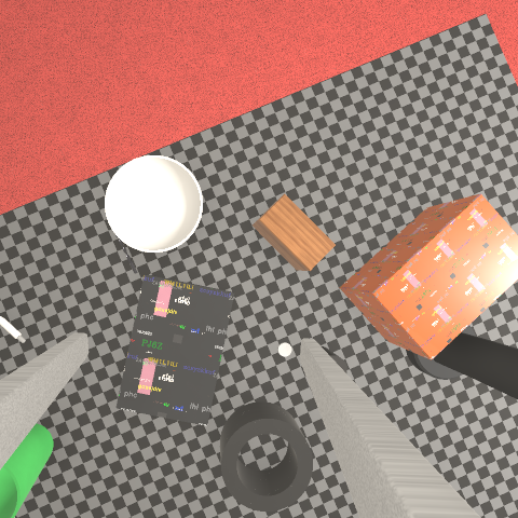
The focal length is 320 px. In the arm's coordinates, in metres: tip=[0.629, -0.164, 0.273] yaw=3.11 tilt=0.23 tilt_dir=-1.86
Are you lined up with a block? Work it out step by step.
Block: pixel (294, 234)
Where the gripper would land: (202, 294)
Error right in the image ≈ 0.111 m
Error up in the image ≈ 0.080 m
Image right, in the arm's axes = (cos(yaw), sin(yaw)) = (cos(3.11), sin(3.11)) = (-1.000, 0.032)
Image up, in the arm's axes = (-sin(yaw), cos(yaw)) = (-0.032, -1.000)
Move = error right · image right + error up · image up = 0.111 · (-1.000, 0.032) + 0.080 · (-0.032, -1.000) = (-0.114, -0.076) m
Goal = tip + move = (0.629, -0.164) + (-0.114, -0.076) = (0.515, -0.240) m
Distance to move = √((-0.114)² + (-0.076)²) = 0.137 m
Lined up (within 0.02 m)? 0.137 ≥ 0.02, so no
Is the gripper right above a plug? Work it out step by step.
Plug: pixel (10, 328)
Where the gripper would land: (202, 294)
Error right in the image ≈ -0.258 m
Error up in the image ≈ -0.050 m
Image right, in the arm's axes = (cos(yaw), sin(yaw)) = (cos(3.11), sin(3.11)) = (-1.000, 0.032)
Image up, in the arm's axes = (-sin(yaw), cos(yaw)) = (-0.032, -1.000)
Move = error right · image right + error up · image up = -0.258 · (-1.000, 0.032) + (-0.050) · (-0.032, -1.000) = (0.260, 0.042) m
Goal = tip + move = (0.629, -0.164) + (0.260, 0.042) = (0.889, -0.122) m
Distance to move = √(0.260² + 0.042²) = 0.263 m
Lined up (within 0.02 m)? 0.263 ≥ 0.02, so no
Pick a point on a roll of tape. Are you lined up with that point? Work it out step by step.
Roll of tape: pixel (275, 479)
Where the gripper would land: (202, 294)
Error right in the image ≈ 0.101 m
Error up in the image ≈ -0.240 m
Image right, in the arm's axes = (cos(yaw), sin(yaw)) = (cos(3.11), sin(3.11)) = (-1.000, 0.032)
Image up, in the arm's axes = (-sin(yaw), cos(yaw)) = (-0.032, -1.000)
Move = error right · image right + error up · image up = 0.101 · (-1.000, 0.032) + (-0.240) · (-0.032, -1.000) = (-0.093, 0.243) m
Goal = tip + move = (0.629, -0.164) + (-0.093, 0.243) = (0.536, 0.079) m
Distance to move = √((-0.093)² + 0.243²) = 0.260 m
Lined up (within 0.02 m)? 0.260 ≥ 0.02, so no
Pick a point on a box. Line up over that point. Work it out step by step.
Box: pixel (439, 274)
Where the gripper would land: (202, 294)
Error right in the image ≈ 0.268 m
Error up in the image ≈ 0.034 m
Image right, in the arm's axes = (cos(yaw), sin(yaw)) = (cos(3.11), sin(3.11)) = (-1.000, 0.032)
Image up, in the arm's axes = (-sin(yaw), cos(yaw)) = (-0.032, -1.000)
Move = error right · image right + error up · image up = 0.268 · (-1.000, 0.032) + 0.034 · (-0.032, -1.000) = (-0.269, -0.025) m
Goal = tip + move = (0.629, -0.164) + (-0.269, -0.025) = (0.360, -0.189) m
Distance to move = √((-0.269)² + (-0.025)²) = 0.270 m
Already lined up (within 0.02 m)? 0.270 ≥ 0.02, so no
